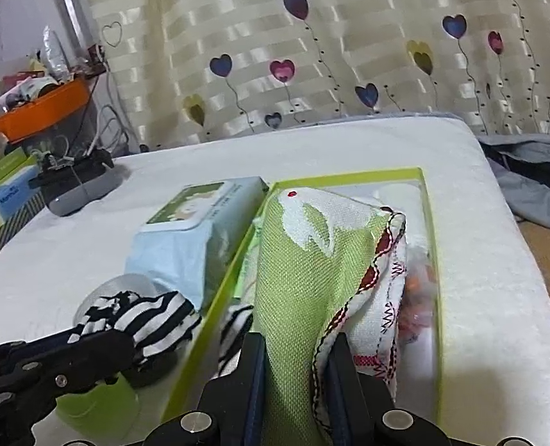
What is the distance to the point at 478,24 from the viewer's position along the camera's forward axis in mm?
605

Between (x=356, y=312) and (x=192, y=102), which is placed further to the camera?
(x=192, y=102)

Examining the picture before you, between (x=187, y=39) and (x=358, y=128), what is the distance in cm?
41.5

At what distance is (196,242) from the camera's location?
306mm

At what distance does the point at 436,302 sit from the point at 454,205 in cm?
16.4

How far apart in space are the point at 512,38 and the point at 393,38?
25.3 centimetres

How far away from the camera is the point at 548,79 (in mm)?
638

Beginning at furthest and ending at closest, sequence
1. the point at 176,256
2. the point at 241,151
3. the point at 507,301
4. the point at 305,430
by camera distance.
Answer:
the point at 241,151 > the point at 176,256 > the point at 507,301 > the point at 305,430

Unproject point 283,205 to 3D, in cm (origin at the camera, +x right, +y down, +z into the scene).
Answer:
(0.3, -0.6, 14.1)

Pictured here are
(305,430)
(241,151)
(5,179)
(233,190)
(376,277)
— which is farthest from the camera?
(5,179)

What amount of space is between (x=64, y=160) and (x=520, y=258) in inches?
27.04

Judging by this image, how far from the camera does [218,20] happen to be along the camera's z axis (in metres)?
0.709

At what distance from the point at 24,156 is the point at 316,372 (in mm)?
905

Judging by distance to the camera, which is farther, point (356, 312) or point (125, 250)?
point (125, 250)

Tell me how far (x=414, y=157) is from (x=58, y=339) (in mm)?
422

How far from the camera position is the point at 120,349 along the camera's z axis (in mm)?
156

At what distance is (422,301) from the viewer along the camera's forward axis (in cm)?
23.1

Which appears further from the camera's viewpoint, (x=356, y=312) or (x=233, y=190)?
(x=233, y=190)

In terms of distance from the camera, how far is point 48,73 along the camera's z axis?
0.879 metres

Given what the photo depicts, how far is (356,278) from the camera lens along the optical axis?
12.5 centimetres

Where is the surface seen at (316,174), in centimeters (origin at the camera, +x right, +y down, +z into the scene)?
(5.1, -6.0, 48.0)

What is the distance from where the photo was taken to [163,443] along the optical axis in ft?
0.227

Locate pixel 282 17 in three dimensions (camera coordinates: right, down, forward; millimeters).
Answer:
(11, -416, 721)
